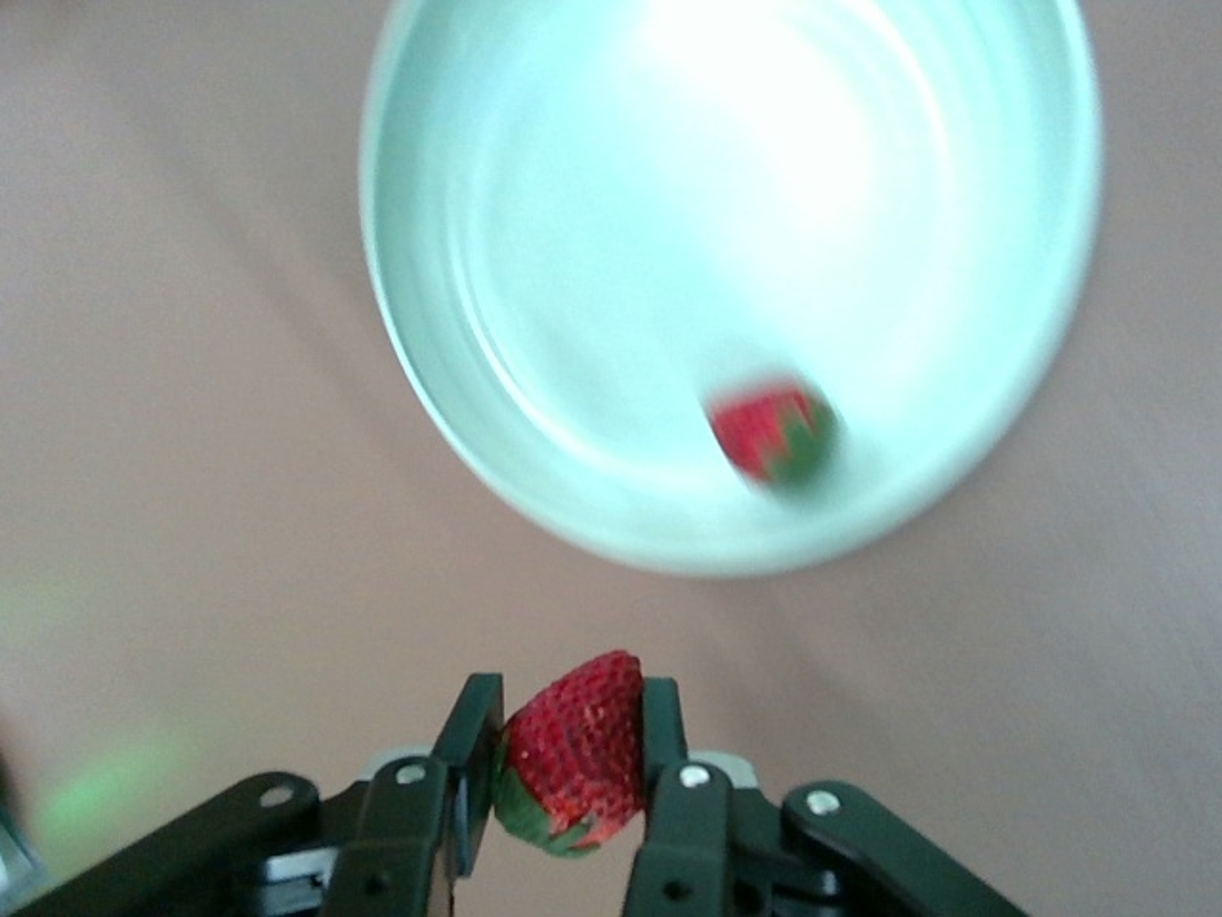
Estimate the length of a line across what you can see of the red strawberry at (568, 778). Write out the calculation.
Actual size ≈ 3.4 cm
Edge pixels: (568, 673), (568, 856)
Size in the image = 856 − 673 = 183 px
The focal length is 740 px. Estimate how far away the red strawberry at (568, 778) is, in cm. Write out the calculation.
Depth = focal length × actual size / size in the image = 740 × 3.4 / 183 = 13.7 cm
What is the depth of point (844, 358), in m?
0.206
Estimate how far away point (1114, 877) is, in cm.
22.1
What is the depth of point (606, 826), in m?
0.135
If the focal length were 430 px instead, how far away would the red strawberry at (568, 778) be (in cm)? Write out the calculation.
Depth = focal length × actual size / size in the image = 430 × 3.4 / 183 = 8.0 cm
